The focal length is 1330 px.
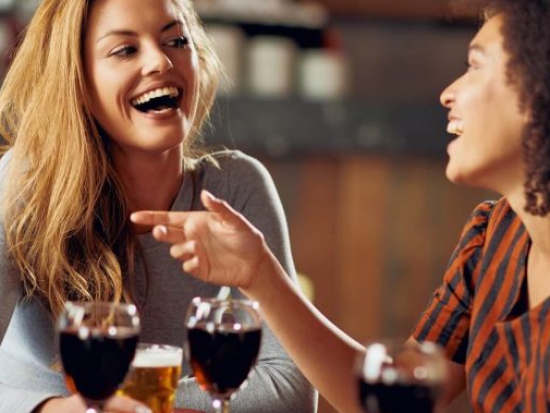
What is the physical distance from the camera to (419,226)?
5.90m

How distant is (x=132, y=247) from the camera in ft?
7.11

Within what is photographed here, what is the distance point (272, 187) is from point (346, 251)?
349cm

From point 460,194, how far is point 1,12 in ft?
6.95

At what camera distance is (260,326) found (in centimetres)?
150

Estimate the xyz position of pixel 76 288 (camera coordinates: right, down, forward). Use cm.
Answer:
(-30, 12, 200)

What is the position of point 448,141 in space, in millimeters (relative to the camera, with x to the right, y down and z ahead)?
(753, -284, 5818)

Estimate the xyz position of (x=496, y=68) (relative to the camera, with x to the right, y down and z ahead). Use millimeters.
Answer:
(288, -180, 1749)

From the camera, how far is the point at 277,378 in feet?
6.41

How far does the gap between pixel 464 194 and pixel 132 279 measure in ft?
12.7

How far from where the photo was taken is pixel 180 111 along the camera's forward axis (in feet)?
7.22

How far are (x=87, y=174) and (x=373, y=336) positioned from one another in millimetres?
3897

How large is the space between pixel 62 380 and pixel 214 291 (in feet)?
1.00

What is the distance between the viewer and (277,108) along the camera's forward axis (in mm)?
5586

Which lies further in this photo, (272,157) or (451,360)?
(272,157)

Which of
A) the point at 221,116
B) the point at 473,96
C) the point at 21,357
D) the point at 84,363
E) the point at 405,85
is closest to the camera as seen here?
the point at 84,363

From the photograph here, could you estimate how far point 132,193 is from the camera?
2261 millimetres

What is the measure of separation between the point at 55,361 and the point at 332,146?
3.72 meters

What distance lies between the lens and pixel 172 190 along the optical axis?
2.30 metres

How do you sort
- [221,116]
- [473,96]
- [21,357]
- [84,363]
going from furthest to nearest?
1. [221,116]
2. [21,357]
3. [473,96]
4. [84,363]

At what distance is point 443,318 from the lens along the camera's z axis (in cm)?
196

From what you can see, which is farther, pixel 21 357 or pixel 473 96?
pixel 21 357

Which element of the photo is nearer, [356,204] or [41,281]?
[41,281]
